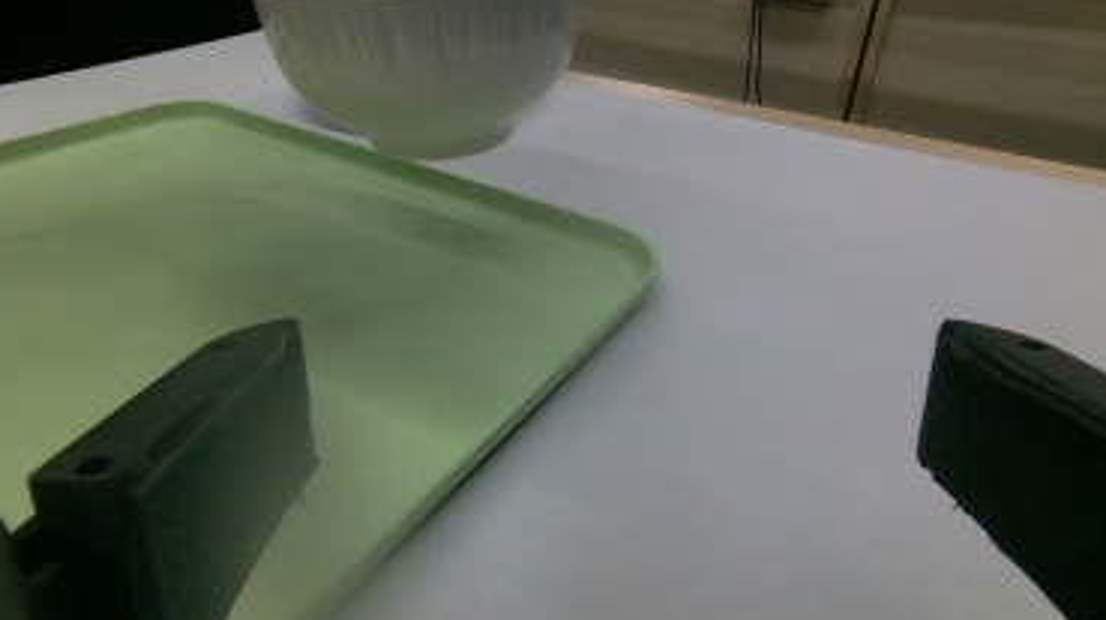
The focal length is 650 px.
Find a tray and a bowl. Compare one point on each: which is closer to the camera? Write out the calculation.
Tray: pixel (163, 226), depth ≈ 31.6 cm
Bowl: pixel (418, 61), depth ≈ 19.8 cm
Compare the depths: 19.8 < 31.6
Closer: bowl
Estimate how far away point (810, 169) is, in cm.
38.5
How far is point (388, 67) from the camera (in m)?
0.199
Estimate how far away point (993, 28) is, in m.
1.232
